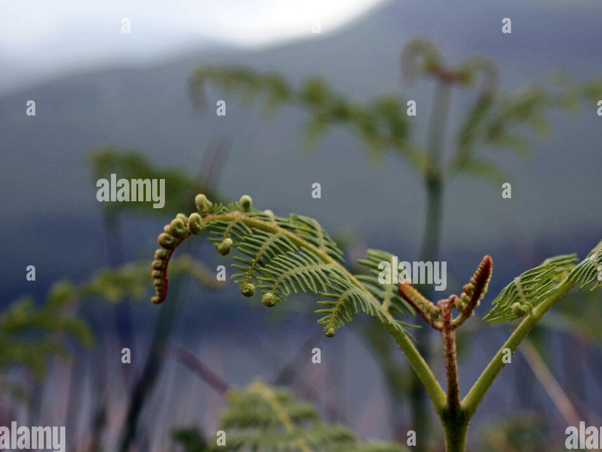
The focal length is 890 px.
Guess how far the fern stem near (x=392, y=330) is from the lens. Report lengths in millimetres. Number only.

397

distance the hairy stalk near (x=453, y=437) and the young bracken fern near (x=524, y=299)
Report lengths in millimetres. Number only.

70

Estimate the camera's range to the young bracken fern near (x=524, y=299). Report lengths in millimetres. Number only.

405

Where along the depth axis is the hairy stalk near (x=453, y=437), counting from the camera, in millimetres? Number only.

406

